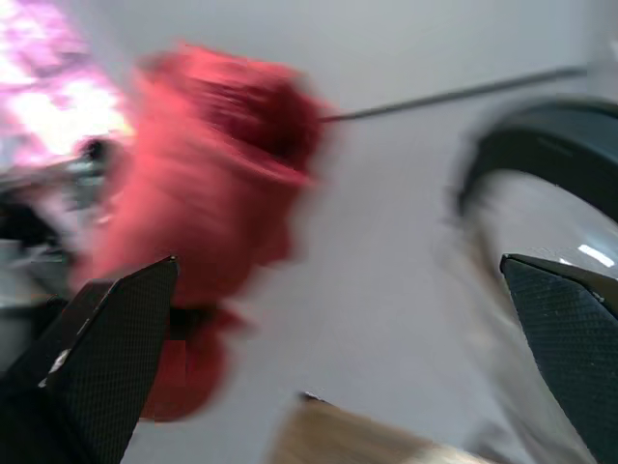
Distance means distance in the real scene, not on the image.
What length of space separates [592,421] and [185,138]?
0.453 feet

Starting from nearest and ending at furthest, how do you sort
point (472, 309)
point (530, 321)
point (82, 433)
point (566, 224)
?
point (82, 433)
point (530, 321)
point (566, 224)
point (472, 309)

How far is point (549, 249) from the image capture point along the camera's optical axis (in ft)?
1.027

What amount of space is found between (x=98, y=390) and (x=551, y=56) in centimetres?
196.0

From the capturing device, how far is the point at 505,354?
0.449m

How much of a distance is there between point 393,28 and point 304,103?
1837 mm

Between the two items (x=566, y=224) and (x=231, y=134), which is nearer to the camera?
(x=231, y=134)

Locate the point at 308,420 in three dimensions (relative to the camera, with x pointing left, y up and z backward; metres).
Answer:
(-0.002, -0.220, -0.437)

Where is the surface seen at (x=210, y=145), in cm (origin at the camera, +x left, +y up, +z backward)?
(3.5, 3.1, -13.7)

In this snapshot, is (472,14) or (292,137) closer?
(292,137)

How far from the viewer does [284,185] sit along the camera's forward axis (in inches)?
5.92

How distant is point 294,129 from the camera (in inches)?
5.96

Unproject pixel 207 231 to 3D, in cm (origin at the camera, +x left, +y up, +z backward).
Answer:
(4.0, 0.0, -15.0)

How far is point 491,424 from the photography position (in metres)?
0.724

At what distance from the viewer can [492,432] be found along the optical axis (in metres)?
0.712

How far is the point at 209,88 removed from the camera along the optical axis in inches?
5.31

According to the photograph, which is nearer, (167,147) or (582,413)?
(582,413)

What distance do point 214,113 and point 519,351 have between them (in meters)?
0.434

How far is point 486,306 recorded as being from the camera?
0.456 m

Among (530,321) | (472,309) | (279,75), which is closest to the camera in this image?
(530,321)

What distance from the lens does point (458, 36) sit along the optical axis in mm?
1628

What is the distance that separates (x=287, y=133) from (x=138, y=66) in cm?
277.3

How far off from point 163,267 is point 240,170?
2.12 inches
